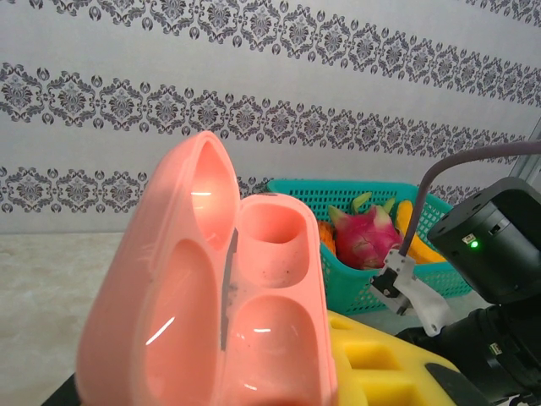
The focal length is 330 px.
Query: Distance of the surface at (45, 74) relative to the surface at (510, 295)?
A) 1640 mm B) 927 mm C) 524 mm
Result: C
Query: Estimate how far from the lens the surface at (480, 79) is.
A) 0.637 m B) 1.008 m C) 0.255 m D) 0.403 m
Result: A
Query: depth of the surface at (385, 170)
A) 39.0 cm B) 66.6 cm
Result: B
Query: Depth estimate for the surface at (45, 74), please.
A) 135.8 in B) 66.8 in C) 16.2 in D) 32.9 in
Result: C
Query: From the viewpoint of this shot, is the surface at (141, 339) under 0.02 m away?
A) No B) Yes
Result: A
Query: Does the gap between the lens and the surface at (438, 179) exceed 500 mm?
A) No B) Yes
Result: B
